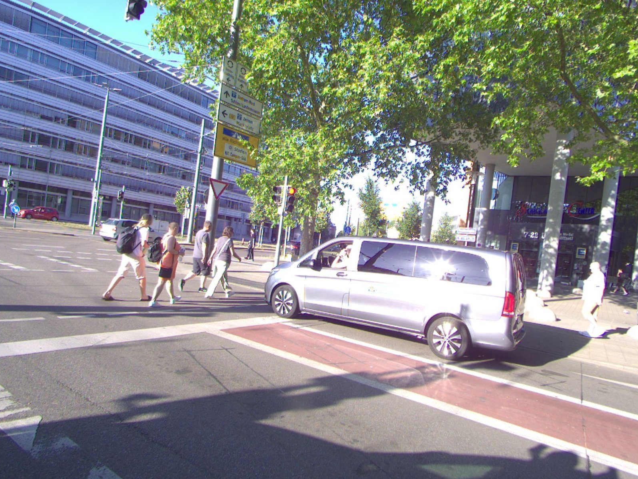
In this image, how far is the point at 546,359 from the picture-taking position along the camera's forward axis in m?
7.19

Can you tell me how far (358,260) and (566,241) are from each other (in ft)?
99.1

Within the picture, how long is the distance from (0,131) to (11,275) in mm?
53441

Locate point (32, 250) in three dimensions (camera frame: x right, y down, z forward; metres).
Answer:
(-10.66, 0.40, 15.10)

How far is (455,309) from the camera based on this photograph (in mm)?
6285

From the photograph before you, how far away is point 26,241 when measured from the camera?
1798 cm

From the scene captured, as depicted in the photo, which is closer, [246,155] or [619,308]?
[246,155]

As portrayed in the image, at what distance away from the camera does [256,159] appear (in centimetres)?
1819

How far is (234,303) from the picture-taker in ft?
30.8

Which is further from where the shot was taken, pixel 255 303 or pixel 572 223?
pixel 572 223

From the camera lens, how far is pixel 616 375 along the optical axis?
6691 mm

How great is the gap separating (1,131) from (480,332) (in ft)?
203

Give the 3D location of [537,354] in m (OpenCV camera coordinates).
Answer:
(4.29, 2.17, 7.49)

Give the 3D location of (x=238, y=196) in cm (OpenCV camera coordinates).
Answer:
(-1627, -834, 8062)

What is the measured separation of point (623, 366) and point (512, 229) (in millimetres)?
30020

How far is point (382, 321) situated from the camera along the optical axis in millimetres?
6999

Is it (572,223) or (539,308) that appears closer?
(539,308)

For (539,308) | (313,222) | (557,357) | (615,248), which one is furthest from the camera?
(615,248)

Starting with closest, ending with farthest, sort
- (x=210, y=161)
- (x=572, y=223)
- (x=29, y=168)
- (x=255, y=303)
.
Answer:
(x=255, y=303) → (x=572, y=223) → (x=29, y=168) → (x=210, y=161)

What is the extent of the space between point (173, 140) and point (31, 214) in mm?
27773

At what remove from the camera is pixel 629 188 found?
106 feet

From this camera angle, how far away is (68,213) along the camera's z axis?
5629cm

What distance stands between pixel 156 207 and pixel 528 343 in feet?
222
